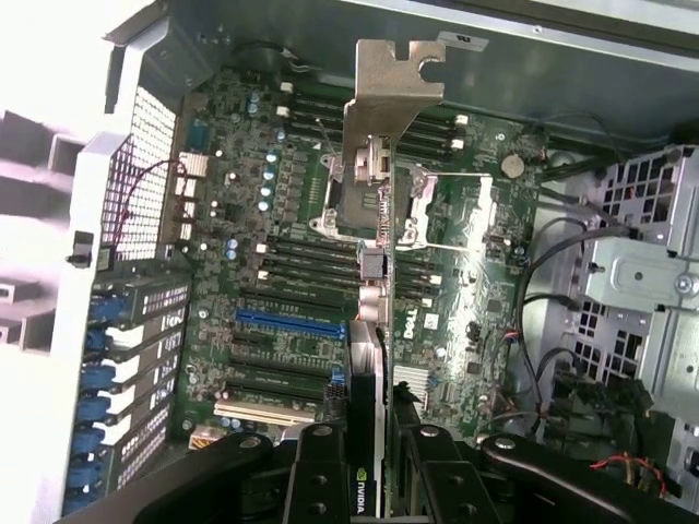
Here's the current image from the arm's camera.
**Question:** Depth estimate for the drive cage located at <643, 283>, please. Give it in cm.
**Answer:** 30.0 cm

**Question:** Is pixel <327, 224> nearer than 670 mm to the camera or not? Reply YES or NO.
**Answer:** YES

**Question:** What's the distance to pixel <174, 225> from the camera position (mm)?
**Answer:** 352 mm

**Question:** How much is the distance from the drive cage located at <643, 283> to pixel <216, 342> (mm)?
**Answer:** 336 mm

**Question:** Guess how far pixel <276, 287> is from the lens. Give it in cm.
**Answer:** 37.2 cm

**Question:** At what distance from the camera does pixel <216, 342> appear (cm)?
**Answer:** 37.5 cm

